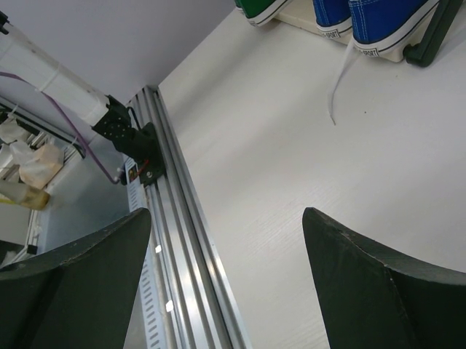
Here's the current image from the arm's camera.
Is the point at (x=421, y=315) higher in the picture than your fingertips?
no
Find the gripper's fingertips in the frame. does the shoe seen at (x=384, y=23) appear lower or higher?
higher
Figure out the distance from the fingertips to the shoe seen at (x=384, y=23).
34.6 cm
